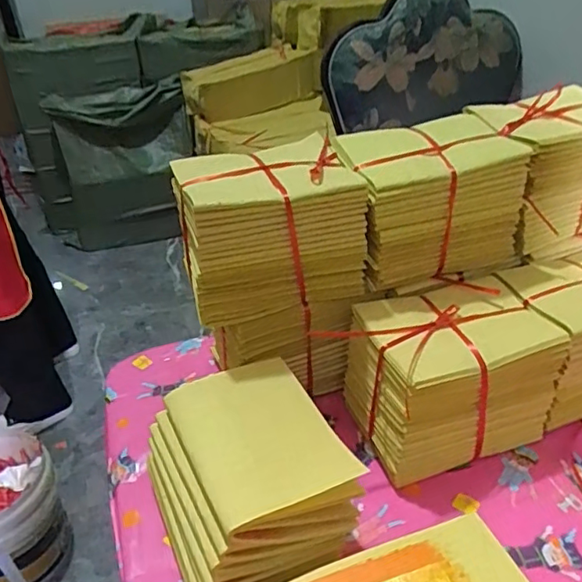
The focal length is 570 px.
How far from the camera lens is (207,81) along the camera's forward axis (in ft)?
6.691

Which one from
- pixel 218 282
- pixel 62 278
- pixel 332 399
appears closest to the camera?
pixel 218 282

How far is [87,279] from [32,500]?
1.426 meters

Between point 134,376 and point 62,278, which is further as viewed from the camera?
point 62,278

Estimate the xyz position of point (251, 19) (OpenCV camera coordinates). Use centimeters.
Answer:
(-14.2, -97.7, 203.1)

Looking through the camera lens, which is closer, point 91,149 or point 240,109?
point 240,109

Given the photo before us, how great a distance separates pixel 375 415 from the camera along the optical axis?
0.536m

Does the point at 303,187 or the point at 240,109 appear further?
the point at 240,109

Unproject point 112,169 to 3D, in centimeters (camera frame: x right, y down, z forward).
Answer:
(-74.7, -50.8, 236.2)

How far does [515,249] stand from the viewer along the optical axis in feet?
1.979

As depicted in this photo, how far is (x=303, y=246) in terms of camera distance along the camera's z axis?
1.689ft

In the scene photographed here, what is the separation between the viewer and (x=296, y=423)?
1.484 ft

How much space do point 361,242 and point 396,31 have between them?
77.1 centimetres

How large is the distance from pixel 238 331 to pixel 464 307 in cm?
21.7

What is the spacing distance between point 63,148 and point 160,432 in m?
2.362

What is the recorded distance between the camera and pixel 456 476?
21.16 inches

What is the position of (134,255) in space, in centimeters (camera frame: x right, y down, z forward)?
(-65.2, -14.9, 236.0)

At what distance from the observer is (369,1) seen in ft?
6.887

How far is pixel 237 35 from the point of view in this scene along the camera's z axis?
7.028 feet

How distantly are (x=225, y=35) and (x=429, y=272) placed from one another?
6.240ft

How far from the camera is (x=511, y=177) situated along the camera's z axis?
53.9 cm

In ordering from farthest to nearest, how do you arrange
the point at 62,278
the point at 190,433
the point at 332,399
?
1. the point at 62,278
2. the point at 332,399
3. the point at 190,433

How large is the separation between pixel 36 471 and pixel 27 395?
1.927ft
